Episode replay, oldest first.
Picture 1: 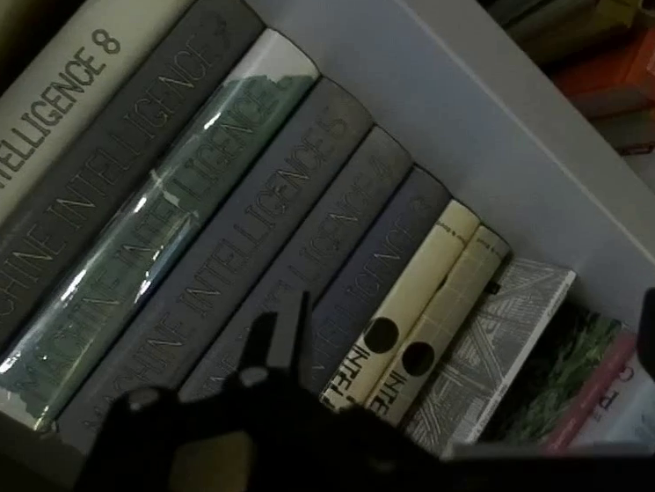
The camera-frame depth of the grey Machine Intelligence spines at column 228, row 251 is 35 centimetres.
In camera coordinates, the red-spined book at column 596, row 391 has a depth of 38 centimetres.
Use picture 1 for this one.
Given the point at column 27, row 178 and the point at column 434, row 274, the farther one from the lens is the point at column 434, row 274.
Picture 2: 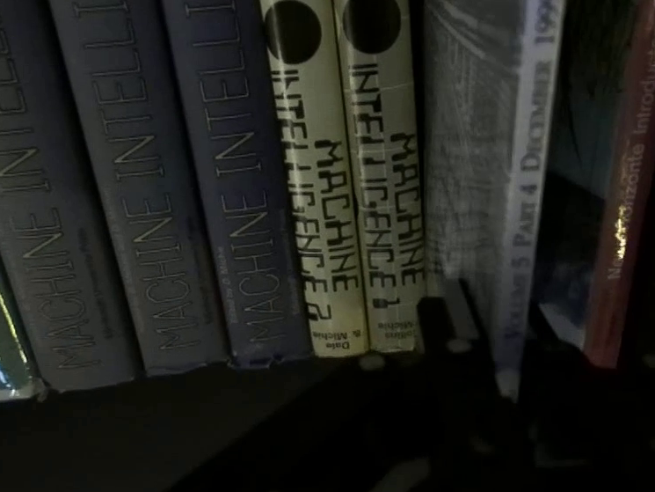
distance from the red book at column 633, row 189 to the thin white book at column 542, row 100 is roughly 13 centimetres
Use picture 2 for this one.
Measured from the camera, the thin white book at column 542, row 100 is 10 centimetres away.
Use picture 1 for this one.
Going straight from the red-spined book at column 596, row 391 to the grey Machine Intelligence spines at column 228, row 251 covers 25 centimetres.
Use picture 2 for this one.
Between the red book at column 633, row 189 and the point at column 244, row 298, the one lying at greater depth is the point at column 244, row 298.
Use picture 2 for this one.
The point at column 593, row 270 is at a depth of 23 centimetres.
